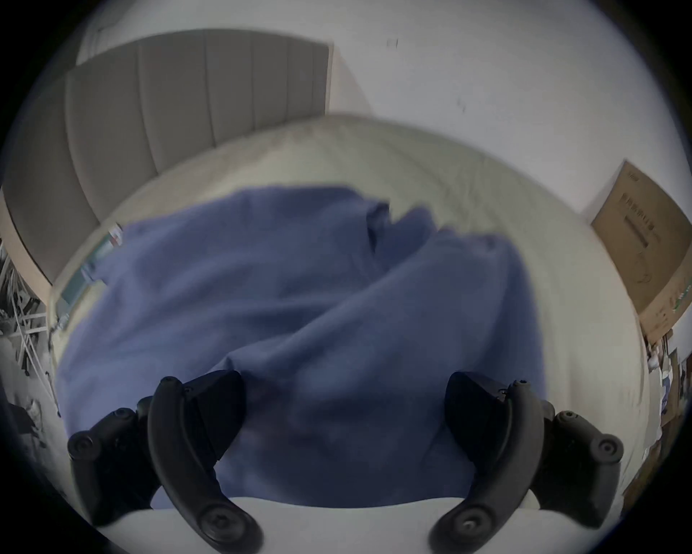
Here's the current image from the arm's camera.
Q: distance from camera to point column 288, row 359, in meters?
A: Roughly 0.117 m.
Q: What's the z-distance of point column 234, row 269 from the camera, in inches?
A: I'd say 6.2 in.
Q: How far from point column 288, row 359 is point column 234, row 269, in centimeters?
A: Close to 9.1 cm.
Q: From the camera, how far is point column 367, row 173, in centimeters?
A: Roughly 26.3 cm.
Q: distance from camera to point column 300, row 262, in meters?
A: Depth: 0.172 m.
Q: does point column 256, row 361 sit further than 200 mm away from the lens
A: no
